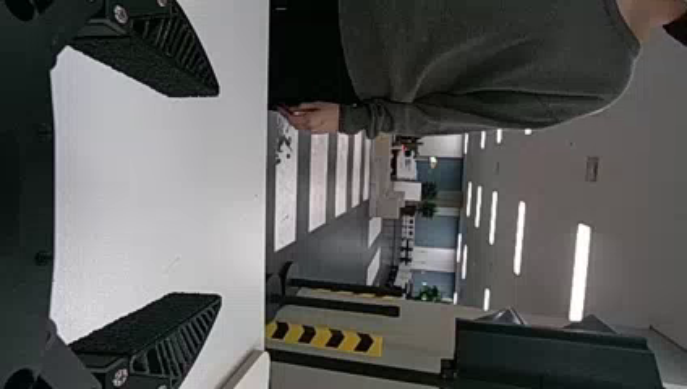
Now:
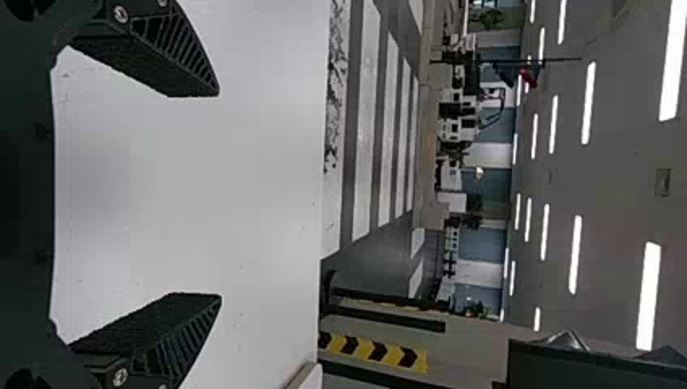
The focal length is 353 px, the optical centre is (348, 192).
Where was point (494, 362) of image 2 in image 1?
[444, 341]
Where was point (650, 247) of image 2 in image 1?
[581, 228]
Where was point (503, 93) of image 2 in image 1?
hidden
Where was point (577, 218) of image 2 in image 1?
[521, 203]
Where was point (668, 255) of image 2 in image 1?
[597, 235]
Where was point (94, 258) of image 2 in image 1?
hidden
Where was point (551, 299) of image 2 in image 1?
[499, 280]
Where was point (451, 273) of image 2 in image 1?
[407, 259]
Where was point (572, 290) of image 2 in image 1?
[517, 271]
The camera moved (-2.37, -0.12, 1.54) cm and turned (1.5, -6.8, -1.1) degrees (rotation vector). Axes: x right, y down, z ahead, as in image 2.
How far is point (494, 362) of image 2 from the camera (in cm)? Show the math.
In image 1: (444, 341)
Lens distortion: small
With the camera's turn undone = (444, 341) rotated by (-1.5, 6.8, 1.1) degrees = (489, 361)
Shift in x = 489 - 494 = -5 px, too small to triangulate
Depth ≈ 211.9 cm
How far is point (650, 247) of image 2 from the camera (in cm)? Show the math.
In image 1: (581, 228)
Lens distortion: small
With the camera's turn undone = (581, 228) rotated by (-1.5, 6.8, 1.1) degrees = (647, 247)
Shift in x = 647 - 650 = -3 px, too small to triangulate
Depth ≈ 333.0 cm
